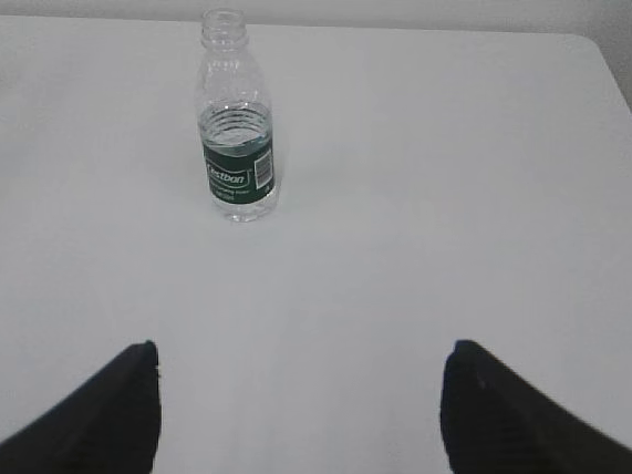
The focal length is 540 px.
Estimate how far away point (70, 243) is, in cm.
45.9
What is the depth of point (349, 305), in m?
0.420
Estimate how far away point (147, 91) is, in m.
0.603
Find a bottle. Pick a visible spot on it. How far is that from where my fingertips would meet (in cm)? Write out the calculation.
Where the fingertips would meet: pixel (297, 360), depth ≈ 12.1 cm
Bottle: pixel (236, 121), depth ≈ 40.6 cm
Ahead = object depth − fingertip depth = 40.6 − 12.1 = 28.5 cm
Right of the fingertips ≈ -4.8 cm
Down from the fingertips ≈ -11.9 cm
Total distance = √(ahead² + right² + down²) = √(28.5² + (-4.8)² + (-11.9)²) = 31.3 cm
